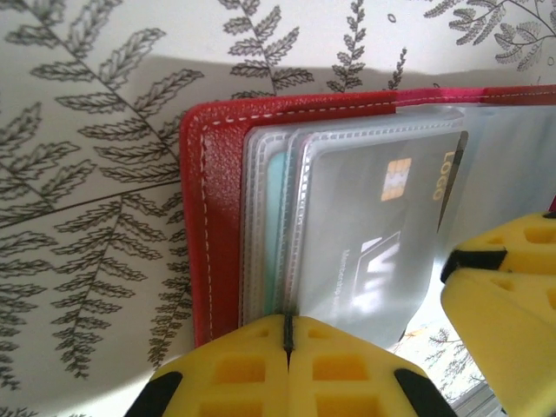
Prompt: Checking: how far is the card holder at (221, 217) from my camera right now (centimeters)? No need to be exact. Say it as you would aloud.
Response: seven centimetres

Prompt: If you measured from the camera, how much farther would the surface at (443, 392) be than the tabletop at (95, 130) (centimeters)? No need to be exact. Say it as you would aloud.
Response: eighteen centimetres

Prompt: So how far away from us is the surface at (241, 104) in this picture (centimeters)? No need to be exact. Say it as you would aloud.
Response: seven centimetres

Prompt: Where along the depth axis is the surface at (64, 337), counting from the camera (centimeters)? No need to be exact. Say it as you would aloud.
Response: seven centimetres

Prompt: What's the straight distance from the tabletop at (95, 130) over to the surface at (241, 104) (centimeters)? No need to be exact. Say it as you would aloud.
Response: three centimetres

